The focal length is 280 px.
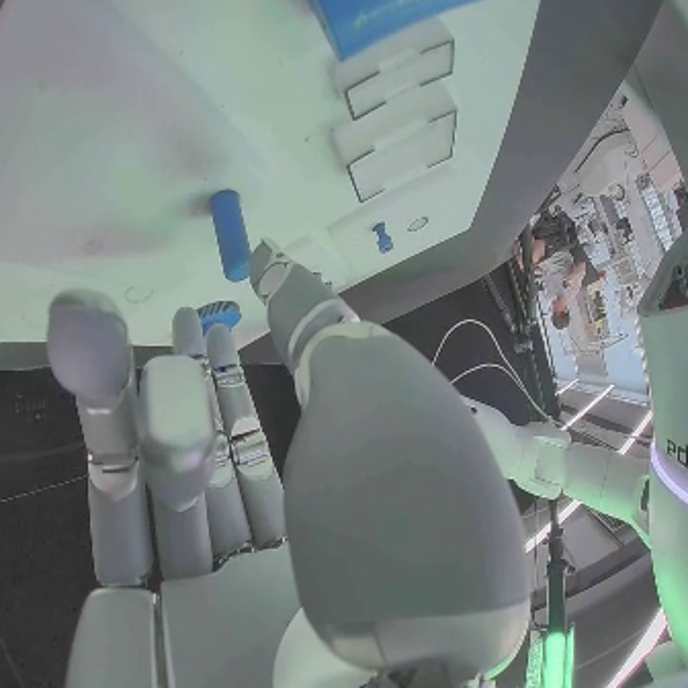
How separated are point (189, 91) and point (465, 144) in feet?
0.599

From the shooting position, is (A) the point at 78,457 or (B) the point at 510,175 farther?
(A) the point at 78,457

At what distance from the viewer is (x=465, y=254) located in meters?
0.460

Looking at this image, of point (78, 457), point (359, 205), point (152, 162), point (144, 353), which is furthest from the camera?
point (78, 457)

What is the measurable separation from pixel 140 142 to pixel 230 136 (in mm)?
42

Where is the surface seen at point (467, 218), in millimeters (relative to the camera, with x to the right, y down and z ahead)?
(152, -124, 312)

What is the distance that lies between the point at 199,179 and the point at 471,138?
0.184m

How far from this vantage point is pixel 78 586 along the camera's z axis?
35.2cm

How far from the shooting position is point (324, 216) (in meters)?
0.206

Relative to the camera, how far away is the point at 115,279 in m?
0.151

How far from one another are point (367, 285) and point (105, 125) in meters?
0.361

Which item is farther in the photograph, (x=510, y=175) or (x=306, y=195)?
(x=510, y=175)

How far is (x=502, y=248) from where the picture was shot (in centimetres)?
51.6

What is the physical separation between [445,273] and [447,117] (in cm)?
42.4

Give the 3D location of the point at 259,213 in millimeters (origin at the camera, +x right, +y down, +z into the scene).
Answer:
(-55, -71, 173)

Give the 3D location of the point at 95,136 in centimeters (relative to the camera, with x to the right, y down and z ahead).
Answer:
(-9.6, -7.2, 7.1)

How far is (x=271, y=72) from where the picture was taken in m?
0.094

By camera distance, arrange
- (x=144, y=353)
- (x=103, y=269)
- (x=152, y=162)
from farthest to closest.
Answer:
1. (x=144, y=353)
2. (x=103, y=269)
3. (x=152, y=162)

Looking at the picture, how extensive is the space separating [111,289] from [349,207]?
0.188 meters

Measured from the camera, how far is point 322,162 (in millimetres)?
156

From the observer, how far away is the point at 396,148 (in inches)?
5.55

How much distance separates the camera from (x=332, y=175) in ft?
0.555
